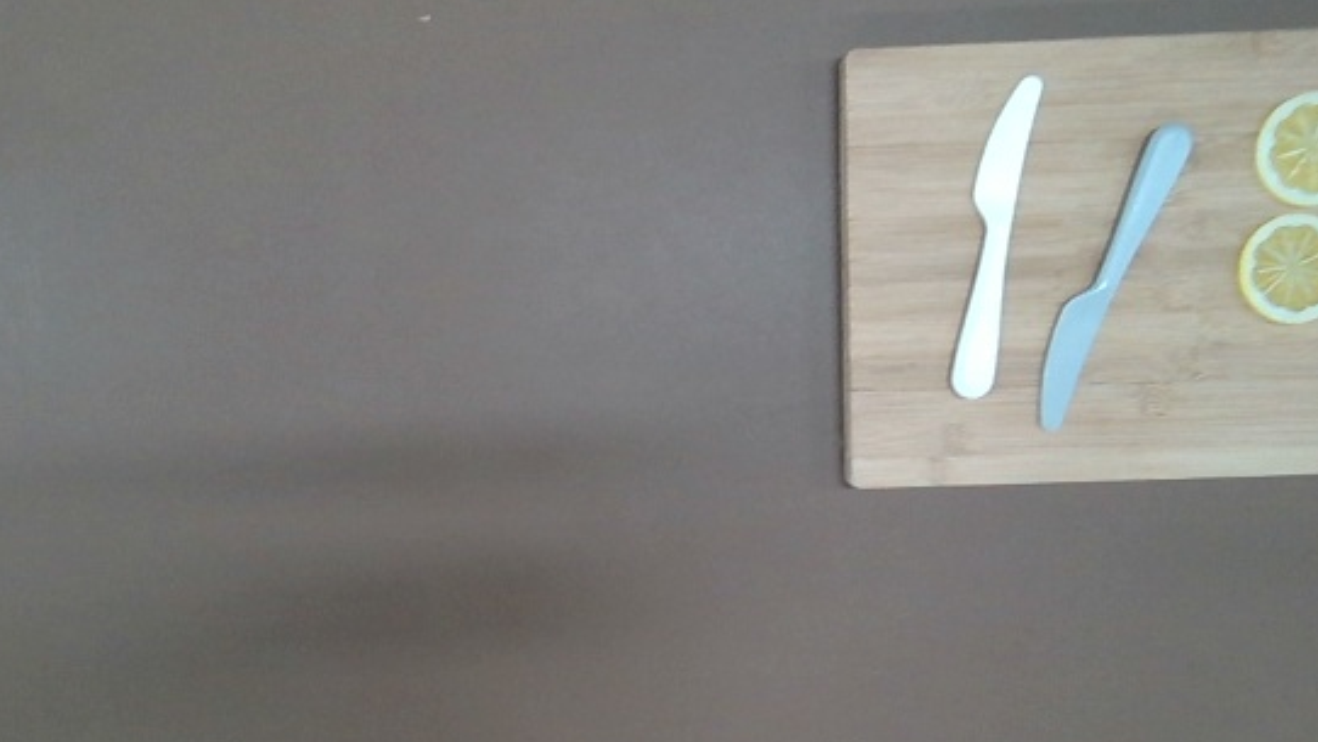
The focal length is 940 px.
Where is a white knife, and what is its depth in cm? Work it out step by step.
Pixel: (1003, 154)
Edges: (965, 397), (1017, 85)
Span in the image = √((1017 − 965)² + (397 − 85)²) = 316 px
Physical span ≈ 16.7 cm
Depth = focal length × physical span ÷ span in the image = 940 × 16.7 ÷ 316 = 49.7 cm
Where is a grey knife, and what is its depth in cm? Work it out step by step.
Pixel: (1166, 154)
Edges: (1041, 410), (1176, 124)
Span in the image = √((1176 − 1041)² + (410 − 124)²) = 316 px
Physical span ≈ 16.4 cm
Depth = focal length × physical span ÷ span in the image = 940 × 16.4 ÷ 316 = 48.8 cm
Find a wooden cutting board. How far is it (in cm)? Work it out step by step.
Pixel: (1197, 390)
Edges: (1103, 40), (1116, 477)
Span in the image = √((1116 − 1103)² + (477 − 40)²) = 437 px
Physical span ≈ 23.4 cm
Depth = focal length × physical span ÷ span in the image = 940 × 23.4 ÷ 437 = 50.3 cm
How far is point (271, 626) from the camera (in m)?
0.554
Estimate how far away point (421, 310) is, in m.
0.532
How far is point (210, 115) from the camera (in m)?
0.525
